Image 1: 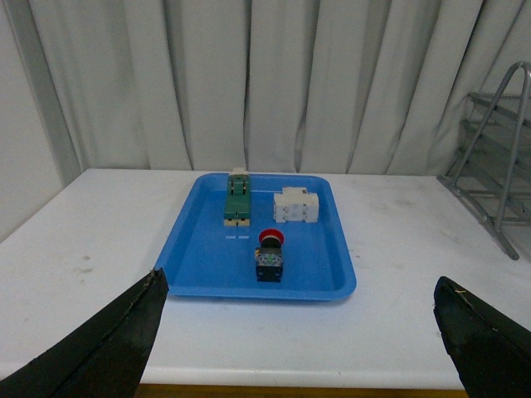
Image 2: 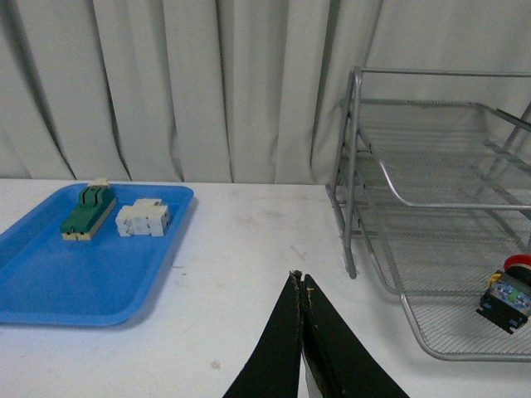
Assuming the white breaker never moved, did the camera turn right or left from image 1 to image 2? Right
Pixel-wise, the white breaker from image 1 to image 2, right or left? Left
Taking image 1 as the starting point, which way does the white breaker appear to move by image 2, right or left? Left
